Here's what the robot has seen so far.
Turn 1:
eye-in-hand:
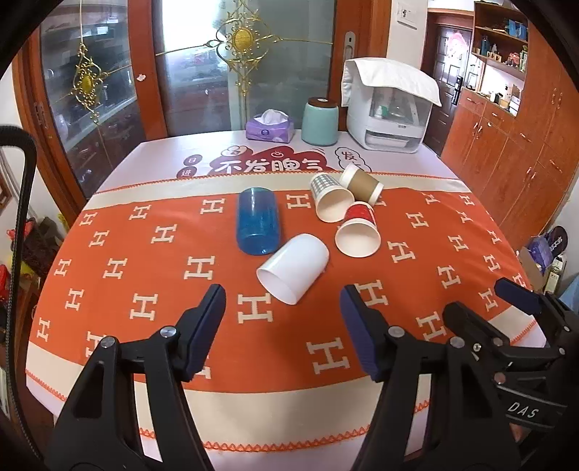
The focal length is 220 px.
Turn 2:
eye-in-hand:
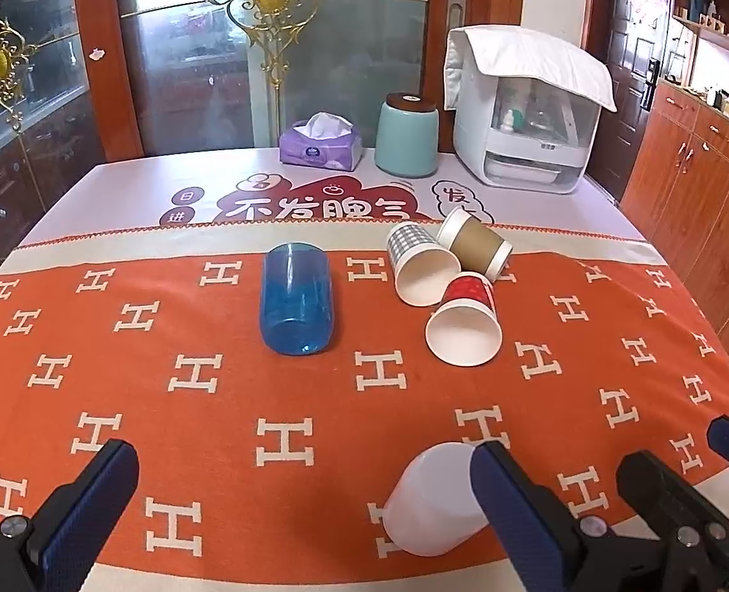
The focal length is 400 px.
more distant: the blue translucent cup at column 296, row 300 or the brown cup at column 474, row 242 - the brown cup
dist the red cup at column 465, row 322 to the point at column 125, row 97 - 0.79 m
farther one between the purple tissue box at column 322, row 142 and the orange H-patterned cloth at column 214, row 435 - the purple tissue box
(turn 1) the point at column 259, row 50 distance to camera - 0.57 m
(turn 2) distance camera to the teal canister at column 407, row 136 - 0.65 m
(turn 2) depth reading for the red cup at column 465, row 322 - 0.37 m
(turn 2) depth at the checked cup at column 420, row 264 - 0.42 m
